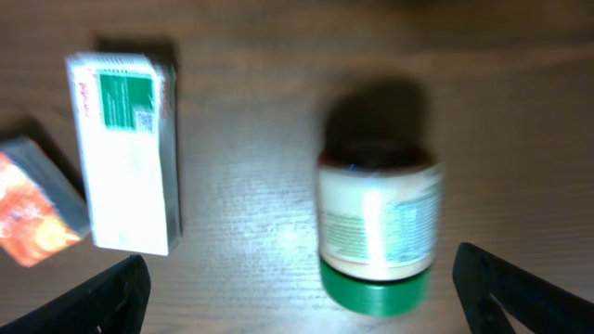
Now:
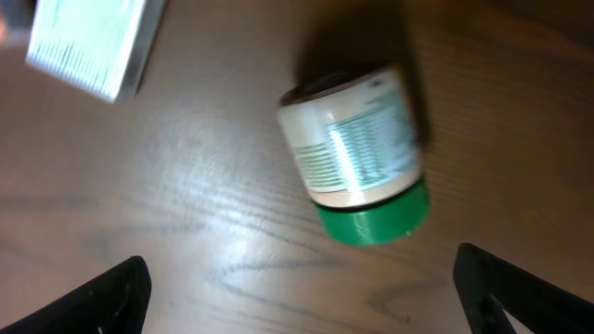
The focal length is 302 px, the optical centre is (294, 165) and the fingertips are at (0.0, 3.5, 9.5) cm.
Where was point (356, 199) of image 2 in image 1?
[376, 274]
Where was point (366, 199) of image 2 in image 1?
[390, 276]
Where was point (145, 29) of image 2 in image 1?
[169, 191]
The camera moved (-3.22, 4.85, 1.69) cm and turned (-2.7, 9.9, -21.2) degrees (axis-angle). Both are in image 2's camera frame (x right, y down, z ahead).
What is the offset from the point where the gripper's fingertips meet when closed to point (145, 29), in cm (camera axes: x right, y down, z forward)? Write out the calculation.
Same point in image 1: (169, 191)
Lens distortion: small
With the camera's turn undone = (169, 191) rotated by (2.7, -9.9, 21.2) degrees = (105, 117)
Parallax in y = 117 - 29 = 88 px
Pixels from centre = 117 - 165 = -48 px
Depth = (focal length · move down - pixels from centre · move ahead) / parallax = (302 · 4.85 - (-48) · 1.69) / 88 = (1464.7 - (-81.12)) / 88 = 1545.82 / 88 = 17.6 cm
Right of the camera = (x - centre x) · depth / focal length = (145 - 294) · 17.6 / 302 = -8.7 cm
Down from the camera = (y - centre y) · depth / focal length = (29 - 165) · 17.6 / 302 = -7.9 cm
From the fingertips = (right, down, depth) - fingertips = (-8.7, -7.9, 17.6) - (0.0, 3.5, 9.5) = (-8.7, -11.4, 8.1) cm
If I closed now, would that point be between the fingertips? no
